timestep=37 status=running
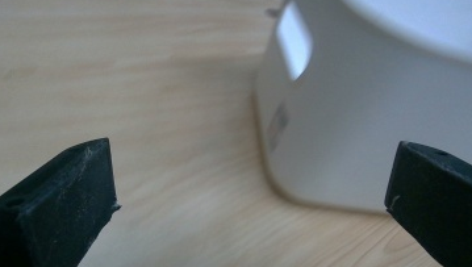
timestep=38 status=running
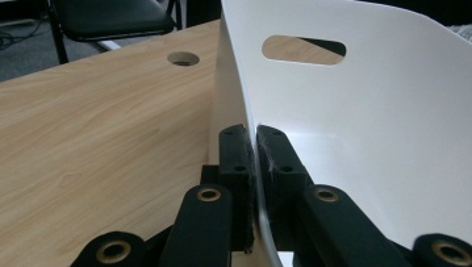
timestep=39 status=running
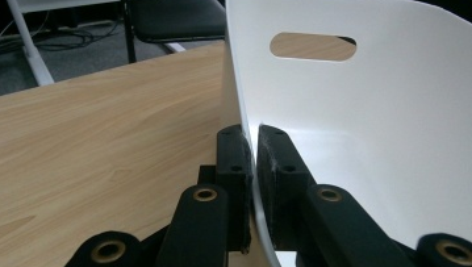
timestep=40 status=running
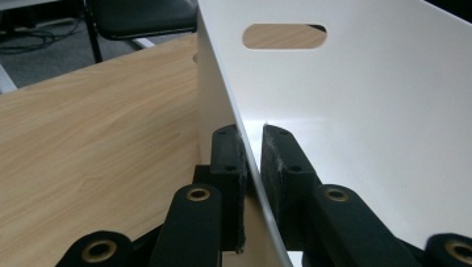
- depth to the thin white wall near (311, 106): 322 millimeters
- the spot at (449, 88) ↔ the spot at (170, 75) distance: 308 millimeters
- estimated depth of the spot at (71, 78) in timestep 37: 270 millimeters
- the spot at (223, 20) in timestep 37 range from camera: 449 millimeters
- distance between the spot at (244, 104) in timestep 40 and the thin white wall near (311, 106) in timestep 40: 77 millimeters
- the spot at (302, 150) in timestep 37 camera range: 215 millimeters
